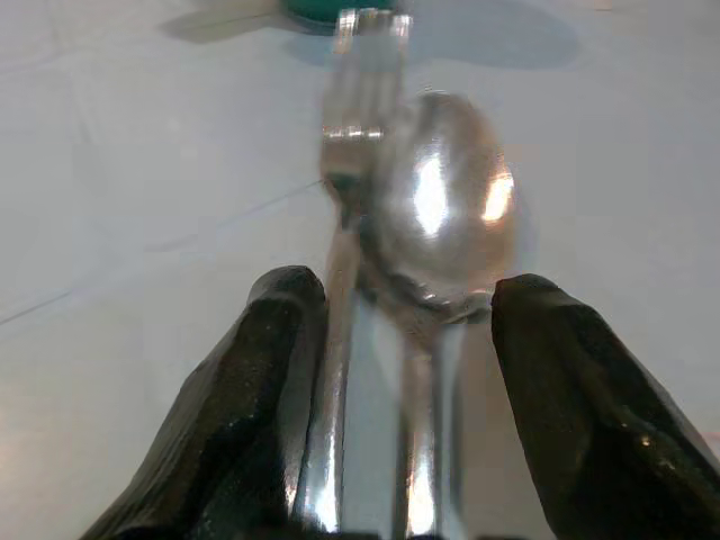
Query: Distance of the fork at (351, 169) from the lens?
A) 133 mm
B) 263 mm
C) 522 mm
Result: A)
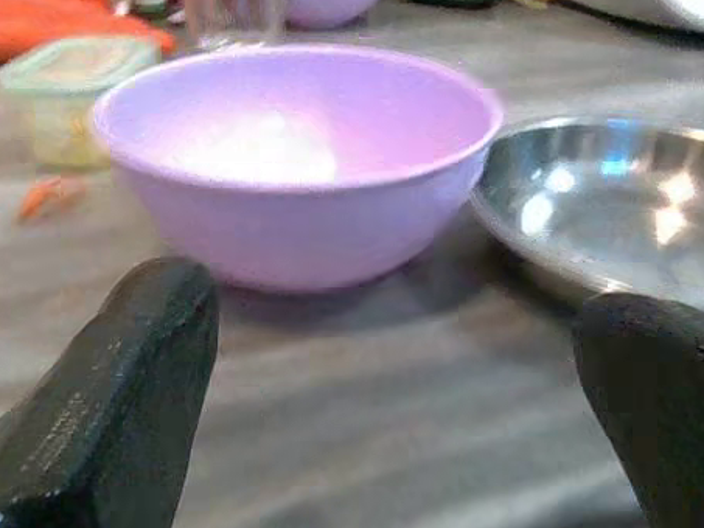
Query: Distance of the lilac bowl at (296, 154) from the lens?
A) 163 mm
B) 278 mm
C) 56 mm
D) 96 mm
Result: B)
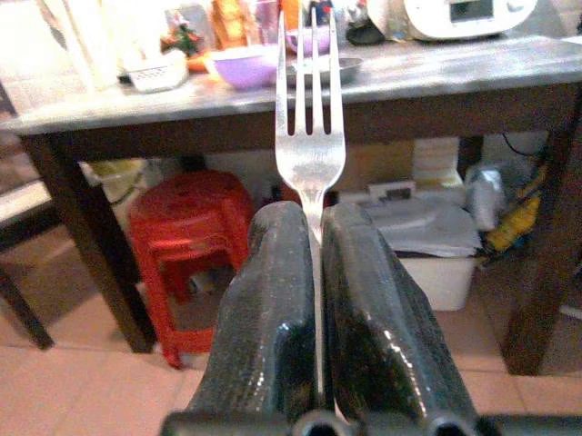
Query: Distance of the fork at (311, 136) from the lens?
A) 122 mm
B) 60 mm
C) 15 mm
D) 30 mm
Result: A)
